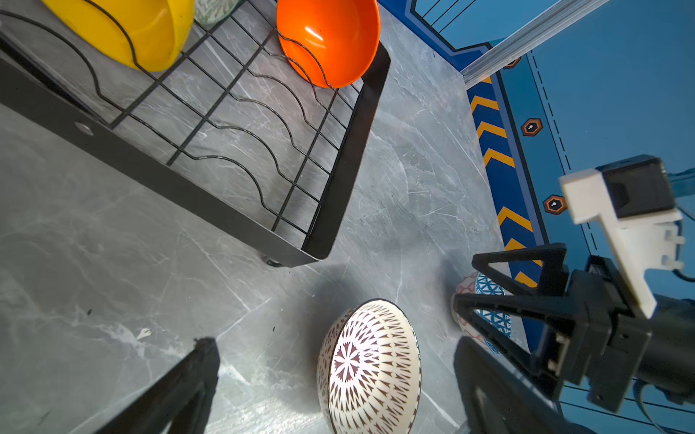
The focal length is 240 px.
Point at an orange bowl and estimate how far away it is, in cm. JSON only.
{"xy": [331, 37], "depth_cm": 28.9}
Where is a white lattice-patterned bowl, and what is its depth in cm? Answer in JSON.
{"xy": [373, 367], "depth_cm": 25.5}
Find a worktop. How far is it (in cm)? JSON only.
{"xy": [414, 169], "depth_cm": 42.7}
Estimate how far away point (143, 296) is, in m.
0.170
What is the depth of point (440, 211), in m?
0.452
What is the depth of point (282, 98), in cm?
28.2
